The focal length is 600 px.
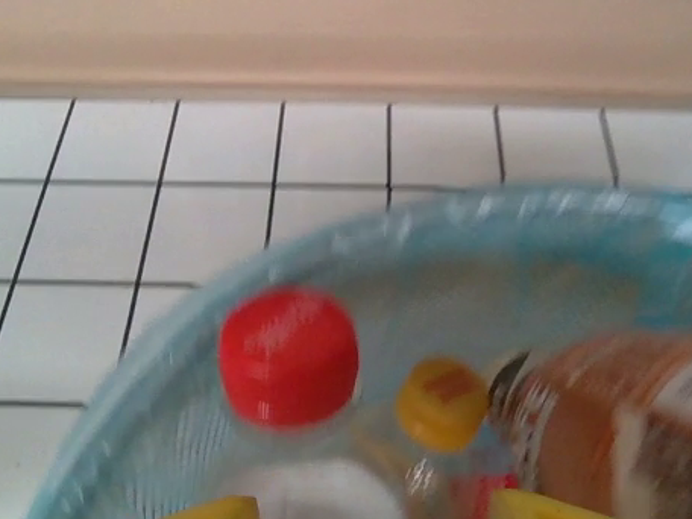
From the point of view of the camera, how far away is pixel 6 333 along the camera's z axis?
0.46 metres

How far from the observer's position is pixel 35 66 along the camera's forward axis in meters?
0.60

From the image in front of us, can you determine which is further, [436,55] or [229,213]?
[436,55]

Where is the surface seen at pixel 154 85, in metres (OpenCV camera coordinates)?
(-0.185, -0.166, 0.593)

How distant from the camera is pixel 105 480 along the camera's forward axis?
5.35 inches

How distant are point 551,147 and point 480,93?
0.09m

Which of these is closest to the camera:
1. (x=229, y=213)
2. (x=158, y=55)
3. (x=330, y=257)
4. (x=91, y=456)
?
(x=91, y=456)

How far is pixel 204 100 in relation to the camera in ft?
1.91

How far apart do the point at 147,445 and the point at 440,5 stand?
0.49 meters

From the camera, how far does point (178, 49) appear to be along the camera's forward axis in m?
0.58

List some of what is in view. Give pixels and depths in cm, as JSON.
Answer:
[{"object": "bin", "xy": [102, 434], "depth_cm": 13.5}, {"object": "red cap", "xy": [287, 357], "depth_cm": 12.9}]

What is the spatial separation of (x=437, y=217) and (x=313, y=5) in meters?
0.43

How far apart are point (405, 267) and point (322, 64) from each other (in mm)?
458

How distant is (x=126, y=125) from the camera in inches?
22.28

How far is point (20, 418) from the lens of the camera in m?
0.42

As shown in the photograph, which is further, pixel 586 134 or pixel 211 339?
pixel 586 134

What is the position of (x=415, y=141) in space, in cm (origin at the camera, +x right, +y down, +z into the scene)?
(6.3, -10.5, 55.0)

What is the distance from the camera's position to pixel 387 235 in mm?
161
